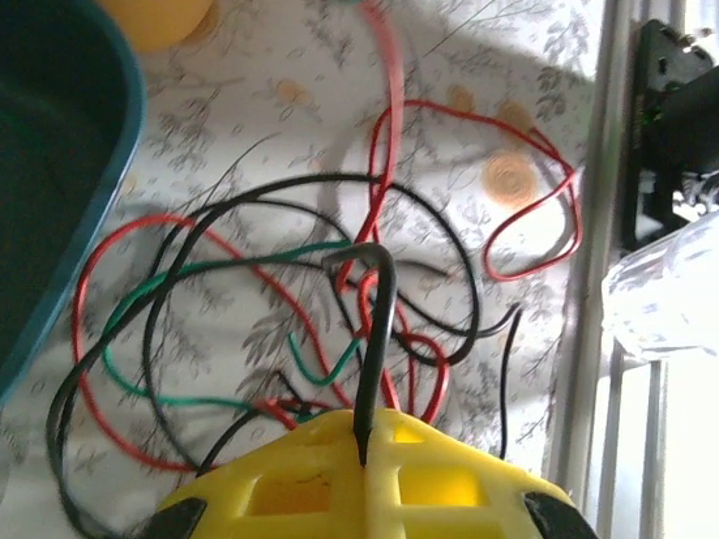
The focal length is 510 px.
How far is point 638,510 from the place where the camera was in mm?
280

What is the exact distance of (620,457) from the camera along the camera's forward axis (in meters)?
0.284

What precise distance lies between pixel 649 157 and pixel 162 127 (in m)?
0.305

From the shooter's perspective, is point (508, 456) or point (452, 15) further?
point (452, 15)

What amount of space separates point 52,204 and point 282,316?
104mm

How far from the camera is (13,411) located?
18.4 cm

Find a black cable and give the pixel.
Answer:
(380, 333)

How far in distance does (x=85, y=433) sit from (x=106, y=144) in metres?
0.116

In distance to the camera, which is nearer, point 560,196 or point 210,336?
point 210,336

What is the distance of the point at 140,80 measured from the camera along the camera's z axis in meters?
0.160

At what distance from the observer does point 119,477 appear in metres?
0.192

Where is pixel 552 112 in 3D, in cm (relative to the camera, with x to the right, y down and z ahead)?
(12.5, -10.2, 32.7)

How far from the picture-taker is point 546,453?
266 mm

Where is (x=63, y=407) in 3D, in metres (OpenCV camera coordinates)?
(-0.111, 0.052, 0.190)

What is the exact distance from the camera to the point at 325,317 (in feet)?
0.777

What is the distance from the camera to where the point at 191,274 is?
0.217m

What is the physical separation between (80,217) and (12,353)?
8.6 centimetres

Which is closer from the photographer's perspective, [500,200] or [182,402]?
[182,402]
